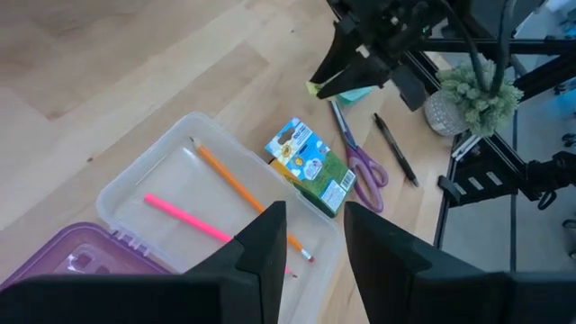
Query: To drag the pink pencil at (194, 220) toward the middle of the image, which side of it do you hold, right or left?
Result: right
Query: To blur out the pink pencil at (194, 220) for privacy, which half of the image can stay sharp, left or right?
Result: right
